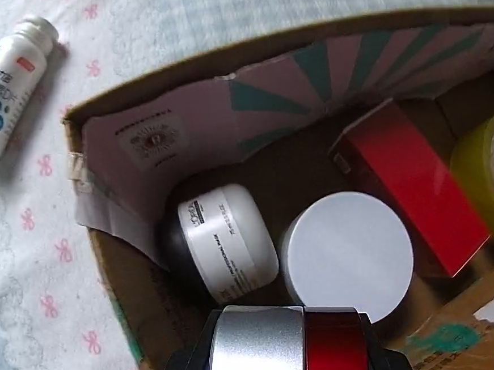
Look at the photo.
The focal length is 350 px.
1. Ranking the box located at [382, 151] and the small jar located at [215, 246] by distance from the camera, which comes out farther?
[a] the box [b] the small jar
[a]
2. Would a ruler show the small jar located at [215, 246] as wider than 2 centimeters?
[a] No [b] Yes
[b]
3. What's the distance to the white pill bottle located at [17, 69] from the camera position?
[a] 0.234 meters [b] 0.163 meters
[b]
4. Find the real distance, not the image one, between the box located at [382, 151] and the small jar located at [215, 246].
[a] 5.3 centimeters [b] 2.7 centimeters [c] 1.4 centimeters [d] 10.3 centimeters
[d]
